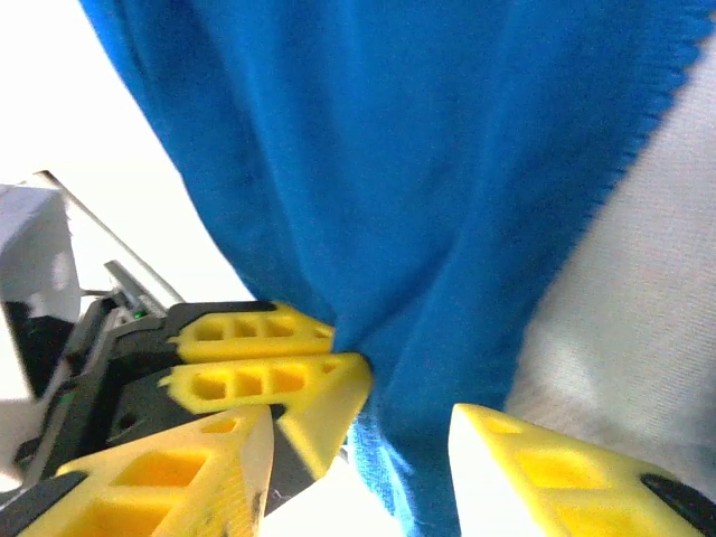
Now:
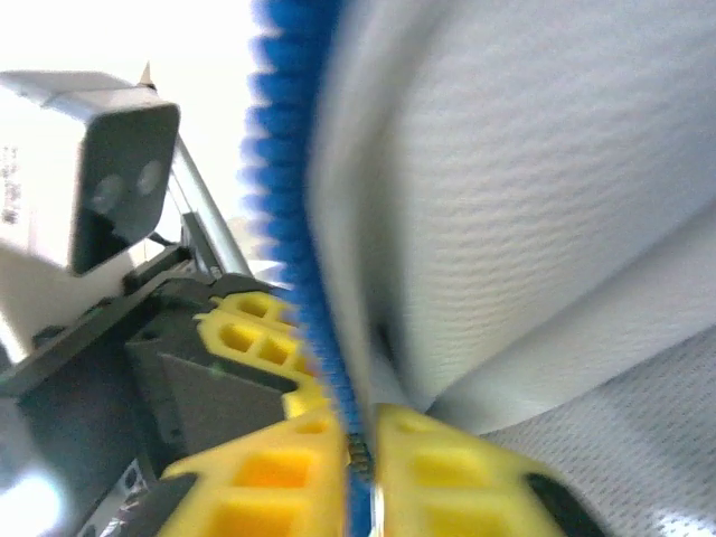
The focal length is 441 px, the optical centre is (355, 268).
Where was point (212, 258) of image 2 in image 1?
[136, 288]
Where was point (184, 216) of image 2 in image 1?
[105, 266]
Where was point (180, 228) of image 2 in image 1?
[108, 279]
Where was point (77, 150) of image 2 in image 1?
out of view
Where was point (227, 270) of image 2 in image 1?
[150, 290]
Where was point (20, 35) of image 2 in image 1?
out of view
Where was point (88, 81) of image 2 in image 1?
out of view
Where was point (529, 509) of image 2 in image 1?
on the gripper
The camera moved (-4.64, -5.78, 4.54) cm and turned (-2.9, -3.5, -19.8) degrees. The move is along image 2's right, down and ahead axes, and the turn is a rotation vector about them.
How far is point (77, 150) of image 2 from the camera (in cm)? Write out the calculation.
Match in image 1: out of view, so can't triangulate
Estimated depth: about 9.7 cm
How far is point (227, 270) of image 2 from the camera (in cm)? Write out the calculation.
Match in image 1: (150, 290)
Lens distortion: small
Without the rotation = (150, 290) rotated by (2.9, 3.5, 19.8) degrees = (189, 203)
Parallax in y = 203 - 270 = -67 px
Pixels from centre = 203 - 268 = -65 px
Depth = (focal length * move down - pixels from centre * move ahead) / parallax = (441 * (-5.78) - (-65) * 4.54) / (-67) = (-2548.98 - (-295.1)) / (-67) = -2253.88 / (-67) = 33.6 cm
